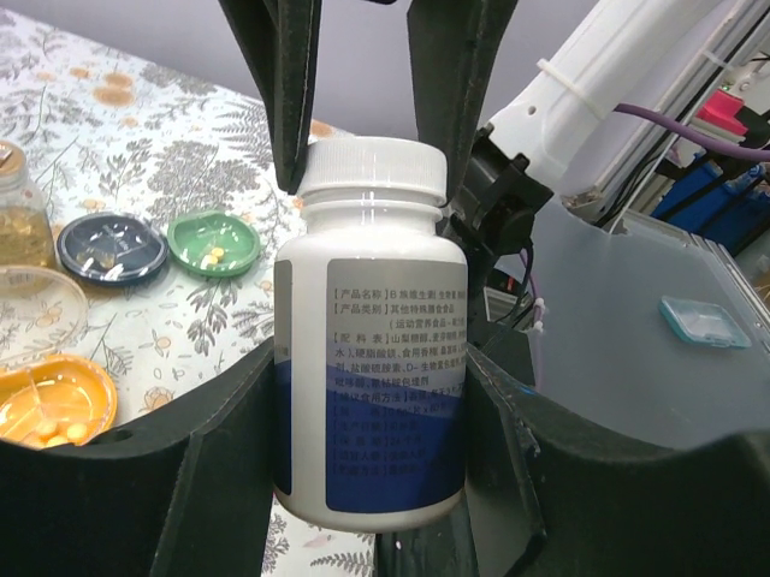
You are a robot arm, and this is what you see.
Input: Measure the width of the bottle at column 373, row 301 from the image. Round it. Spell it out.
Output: Two inches
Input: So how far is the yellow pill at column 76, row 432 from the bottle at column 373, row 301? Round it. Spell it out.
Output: Ten inches
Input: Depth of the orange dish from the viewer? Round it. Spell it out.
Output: Eleven inches
